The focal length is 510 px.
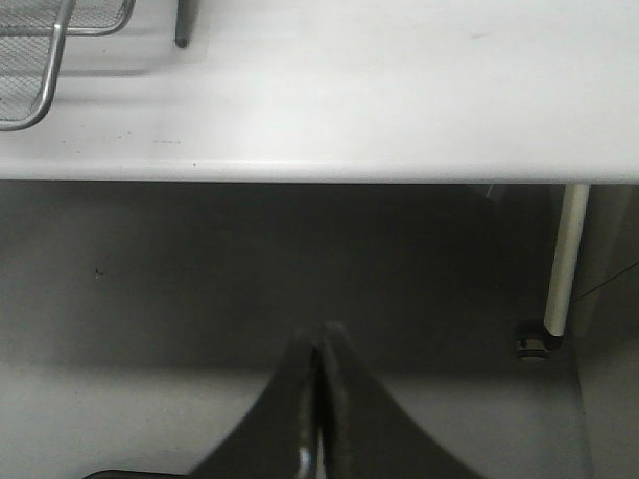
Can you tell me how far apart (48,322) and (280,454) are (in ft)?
4.063

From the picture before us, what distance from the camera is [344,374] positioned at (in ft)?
0.294

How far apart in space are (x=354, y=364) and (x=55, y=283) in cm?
124.1

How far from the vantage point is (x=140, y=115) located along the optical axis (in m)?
0.408

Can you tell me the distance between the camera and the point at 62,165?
0.396 m

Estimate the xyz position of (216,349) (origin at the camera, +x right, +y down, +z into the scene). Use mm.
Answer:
(-219, 233, 1100)

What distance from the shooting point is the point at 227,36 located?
1.422 feet

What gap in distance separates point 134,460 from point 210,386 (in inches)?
7.73

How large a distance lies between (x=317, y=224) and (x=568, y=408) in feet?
2.019

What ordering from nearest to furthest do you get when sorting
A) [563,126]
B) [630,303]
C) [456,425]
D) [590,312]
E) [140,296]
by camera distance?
[563,126]
[630,303]
[590,312]
[456,425]
[140,296]

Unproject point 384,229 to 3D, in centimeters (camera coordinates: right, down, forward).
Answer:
(14.6, -2.3, 114.7)

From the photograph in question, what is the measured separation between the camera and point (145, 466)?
1.023 m

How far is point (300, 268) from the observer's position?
1136 mm

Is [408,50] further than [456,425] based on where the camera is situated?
No

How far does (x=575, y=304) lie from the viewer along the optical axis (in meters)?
0.930

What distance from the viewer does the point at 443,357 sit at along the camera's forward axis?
1.051 m

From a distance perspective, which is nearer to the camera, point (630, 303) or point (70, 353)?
point (630, 303)
